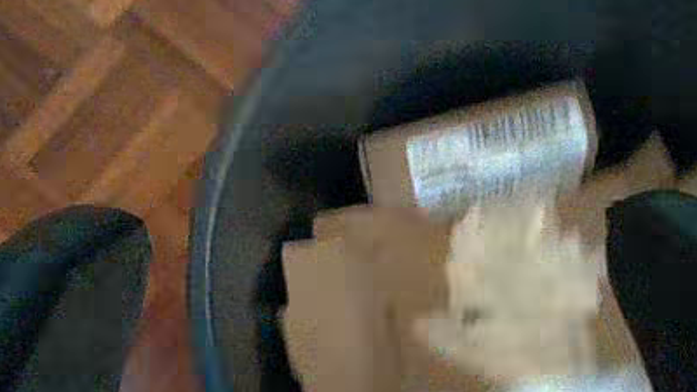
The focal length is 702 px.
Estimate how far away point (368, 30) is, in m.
0.30
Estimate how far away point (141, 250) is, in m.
0.10
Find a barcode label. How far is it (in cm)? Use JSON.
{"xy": [488, 153], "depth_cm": 35.0}
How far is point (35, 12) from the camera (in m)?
0.65
